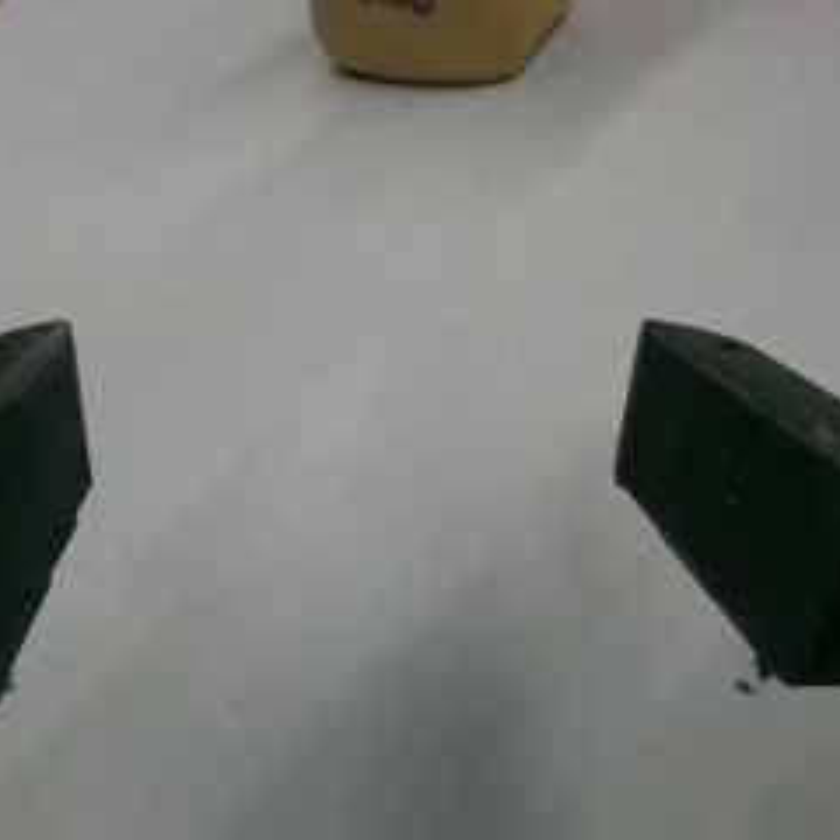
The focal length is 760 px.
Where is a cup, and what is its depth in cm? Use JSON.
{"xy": [439, 40], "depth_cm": 23.0}
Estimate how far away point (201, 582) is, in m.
0.148
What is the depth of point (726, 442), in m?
0.086
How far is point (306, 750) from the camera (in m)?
0.124
